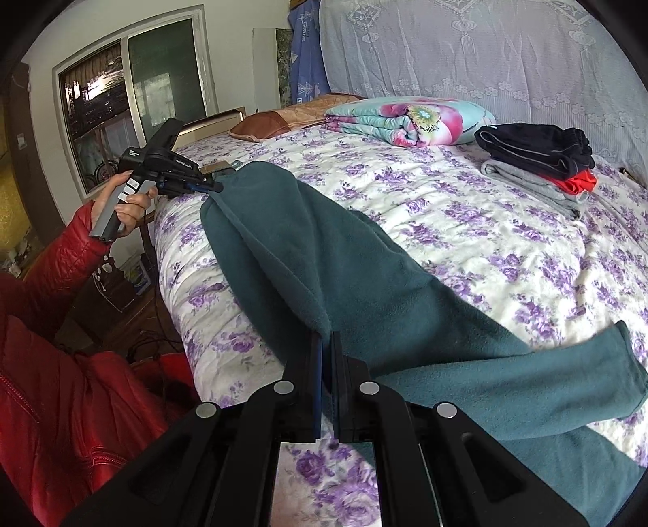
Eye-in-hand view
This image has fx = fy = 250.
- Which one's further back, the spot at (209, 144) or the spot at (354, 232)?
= spot at (209, 144)
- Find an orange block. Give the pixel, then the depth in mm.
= Not found
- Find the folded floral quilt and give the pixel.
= (409, 120)
